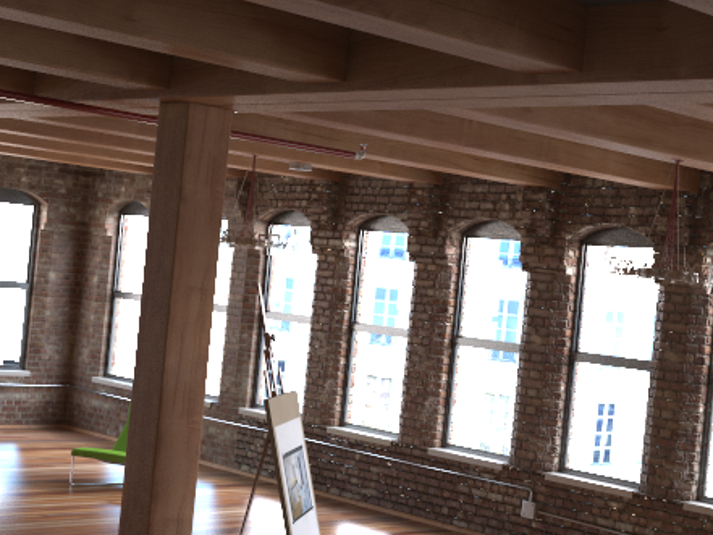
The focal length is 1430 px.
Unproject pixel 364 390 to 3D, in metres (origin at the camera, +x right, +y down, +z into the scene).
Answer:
(0.09, 1.21, 14.24)

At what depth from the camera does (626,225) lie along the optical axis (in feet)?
38.1

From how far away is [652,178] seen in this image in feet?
35.1

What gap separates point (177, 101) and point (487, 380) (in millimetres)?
5721

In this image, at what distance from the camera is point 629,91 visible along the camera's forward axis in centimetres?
576

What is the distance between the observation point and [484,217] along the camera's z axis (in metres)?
12.9

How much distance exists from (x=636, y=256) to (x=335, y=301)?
6.33 meters

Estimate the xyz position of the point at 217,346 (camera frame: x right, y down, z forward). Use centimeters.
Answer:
(-152, 88, 1614)

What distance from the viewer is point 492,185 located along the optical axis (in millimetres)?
12819

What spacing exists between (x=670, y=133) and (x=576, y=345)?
4060 millimetres

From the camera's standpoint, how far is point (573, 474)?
39.7 ft

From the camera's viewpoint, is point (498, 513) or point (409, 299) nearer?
point (498, 513)

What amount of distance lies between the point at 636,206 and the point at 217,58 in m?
5.85

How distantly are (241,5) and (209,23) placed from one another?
0.19m

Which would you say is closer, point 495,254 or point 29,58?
point 29,58

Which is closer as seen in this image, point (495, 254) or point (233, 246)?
point (233, 246)

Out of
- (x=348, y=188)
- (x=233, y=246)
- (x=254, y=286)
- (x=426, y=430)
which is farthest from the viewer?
(x=254, y=286)

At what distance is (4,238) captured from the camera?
1767 centimetres

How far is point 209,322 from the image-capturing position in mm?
8173

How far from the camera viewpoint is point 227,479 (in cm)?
1495

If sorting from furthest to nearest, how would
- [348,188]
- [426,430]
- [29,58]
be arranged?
[348,188], [426,430], [29,58]

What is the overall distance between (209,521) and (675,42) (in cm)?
812

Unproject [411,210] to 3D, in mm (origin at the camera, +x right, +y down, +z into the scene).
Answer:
(515, -525, 13339)
